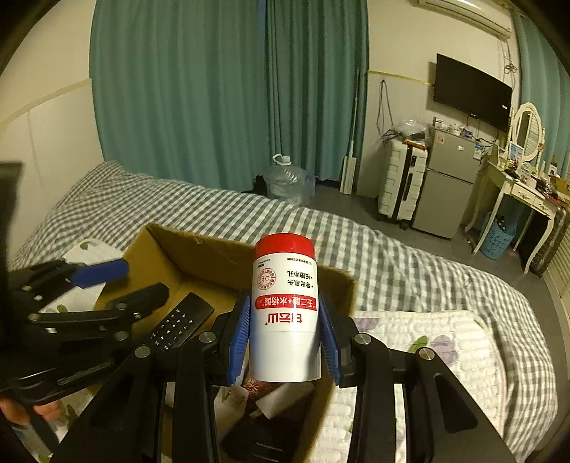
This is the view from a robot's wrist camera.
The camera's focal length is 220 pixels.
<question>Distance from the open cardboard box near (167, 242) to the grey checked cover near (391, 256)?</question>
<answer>Measured in 3D, the distance from the grey checked cover near (391, 256) to the open cardboard box near (167, 242) is 31.0 cm.</answer>
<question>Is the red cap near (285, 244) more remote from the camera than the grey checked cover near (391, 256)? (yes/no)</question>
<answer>No.</answer>
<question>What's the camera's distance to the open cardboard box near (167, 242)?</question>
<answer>Measured from the camera, the open cardboard box near (167, 242) is 21.6 cm away.</answer>
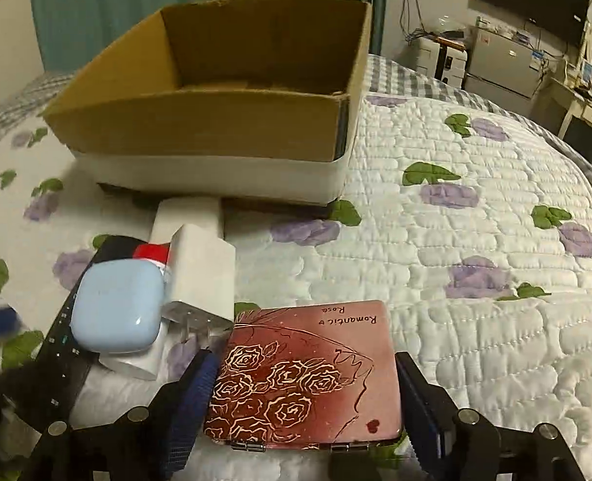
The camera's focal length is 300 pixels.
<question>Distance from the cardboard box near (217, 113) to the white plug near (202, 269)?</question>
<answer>Measured in 3D, the distance from the white plug near (202, 269) to the cardboard box near (217, 113) is 8.2 cm.</answer>
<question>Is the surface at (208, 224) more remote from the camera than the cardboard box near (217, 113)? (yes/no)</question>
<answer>Yes.</answer>
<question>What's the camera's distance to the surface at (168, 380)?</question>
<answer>Measured from the camera, the surface at (168, 380) is 13.2 cm away.</answer>
